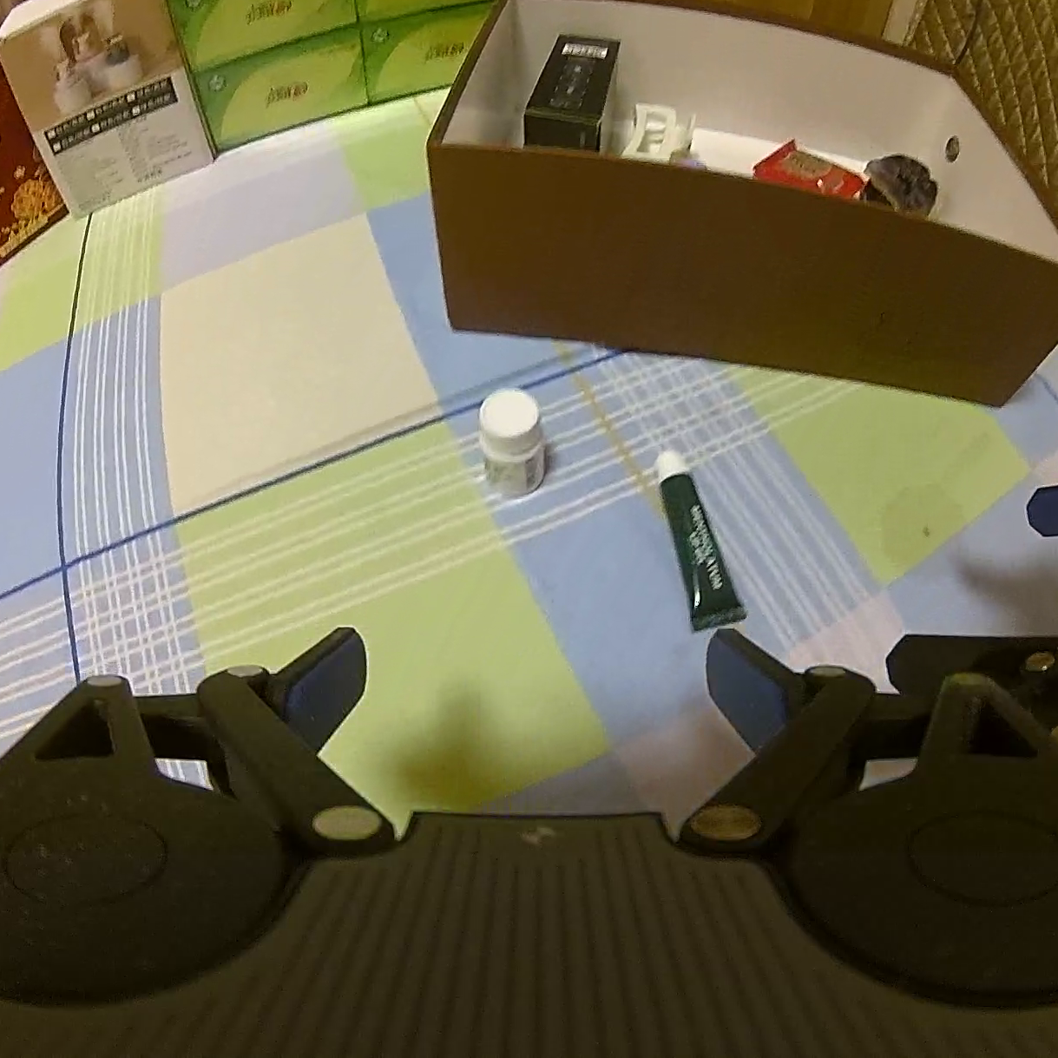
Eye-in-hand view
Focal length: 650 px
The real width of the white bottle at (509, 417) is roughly three centimetres.
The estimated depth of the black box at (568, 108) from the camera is thirty-two centimetres.
